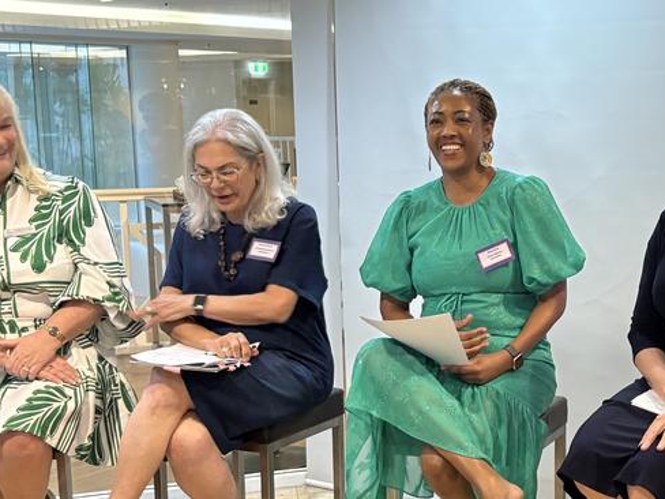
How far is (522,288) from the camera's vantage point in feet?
8.11

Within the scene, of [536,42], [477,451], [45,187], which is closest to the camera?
[477,451]

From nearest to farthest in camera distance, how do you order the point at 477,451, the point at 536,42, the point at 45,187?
the point at 477,451 < the point at 45,187 < the point at 536,42

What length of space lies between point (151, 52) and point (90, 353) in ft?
4.60

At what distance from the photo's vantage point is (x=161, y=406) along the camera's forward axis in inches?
92.9

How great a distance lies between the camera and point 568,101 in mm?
3088

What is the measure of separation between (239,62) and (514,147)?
1.12 meters

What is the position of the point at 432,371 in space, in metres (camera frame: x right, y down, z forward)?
(0.27, 0.33, 2.38)

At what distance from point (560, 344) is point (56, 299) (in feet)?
5.83

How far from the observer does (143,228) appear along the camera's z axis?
3.61m

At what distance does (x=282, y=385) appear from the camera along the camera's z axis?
2.45m

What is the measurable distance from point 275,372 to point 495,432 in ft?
2.03

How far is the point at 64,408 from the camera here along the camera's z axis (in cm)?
240

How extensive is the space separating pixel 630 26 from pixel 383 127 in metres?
0.94

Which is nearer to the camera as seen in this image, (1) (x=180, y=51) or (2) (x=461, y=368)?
(2) (x=461, y=368)

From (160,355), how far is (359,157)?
50.3 inches

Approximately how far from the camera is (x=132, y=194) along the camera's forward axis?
3601mm

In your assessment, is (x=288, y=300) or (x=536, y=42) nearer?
(x=288, y=300)

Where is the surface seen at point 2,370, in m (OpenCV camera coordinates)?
(-0.93, 0.34, 2.53)

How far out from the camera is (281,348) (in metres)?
2.54

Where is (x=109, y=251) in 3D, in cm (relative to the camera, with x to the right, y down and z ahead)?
(-65, 1, 262)

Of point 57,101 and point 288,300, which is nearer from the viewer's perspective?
point 288,300

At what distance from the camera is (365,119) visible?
3.33m
